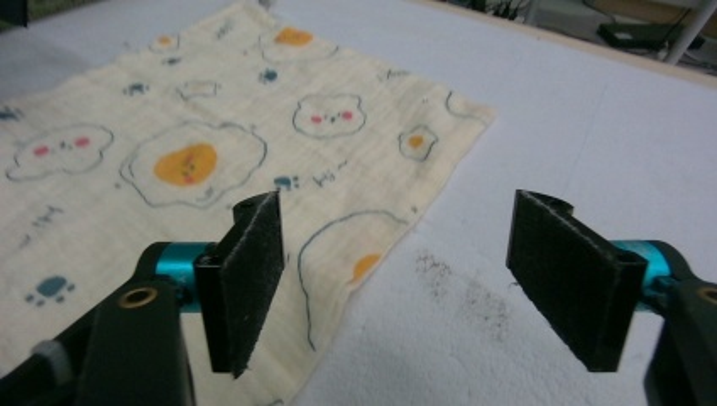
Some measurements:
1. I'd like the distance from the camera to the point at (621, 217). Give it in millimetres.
approximately 204 mm
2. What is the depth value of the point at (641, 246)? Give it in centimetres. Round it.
approximately 8 cm
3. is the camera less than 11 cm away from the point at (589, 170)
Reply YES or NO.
NO
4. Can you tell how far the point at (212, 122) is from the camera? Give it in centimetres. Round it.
approximately 25 cm
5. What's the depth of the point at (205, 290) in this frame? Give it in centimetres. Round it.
approximately 7 cm
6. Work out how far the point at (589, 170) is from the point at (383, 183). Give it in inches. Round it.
approximately 5 in
